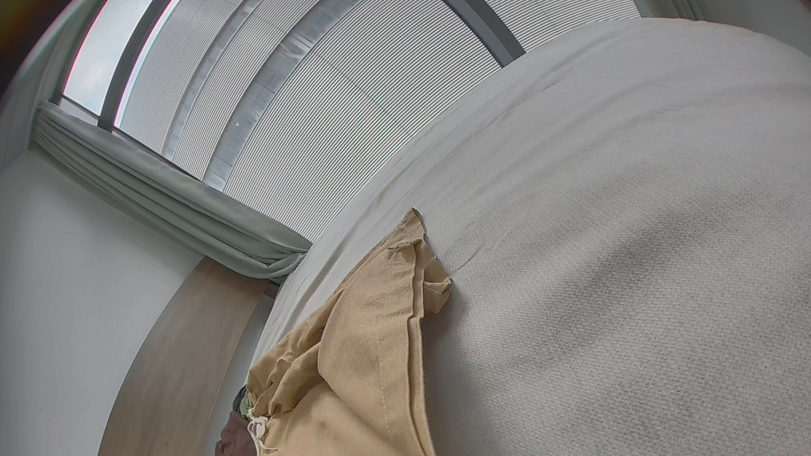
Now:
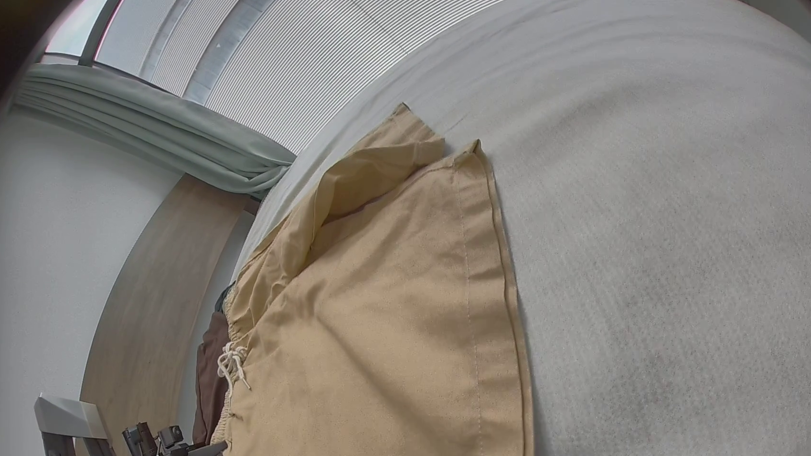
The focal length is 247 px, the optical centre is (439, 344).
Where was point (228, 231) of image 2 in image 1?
[248, 315]
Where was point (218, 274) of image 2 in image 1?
[237, 358]
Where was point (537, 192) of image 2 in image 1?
[572, 391]
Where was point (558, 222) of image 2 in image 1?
[596, 440]
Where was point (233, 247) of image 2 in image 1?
[252, 331]
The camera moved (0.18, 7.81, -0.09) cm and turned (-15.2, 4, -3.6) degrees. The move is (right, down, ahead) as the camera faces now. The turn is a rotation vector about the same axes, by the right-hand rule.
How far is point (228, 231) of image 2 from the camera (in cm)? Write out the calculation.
In image 1: (248, 315)
Lens distortion: too large to triangulate
Estimated depth: about 89.2 cm
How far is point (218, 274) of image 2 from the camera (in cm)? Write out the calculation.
In image 1: (237, 358)
Lens distortion: too large to triangulate
Estimated depth: about 83.9 cm
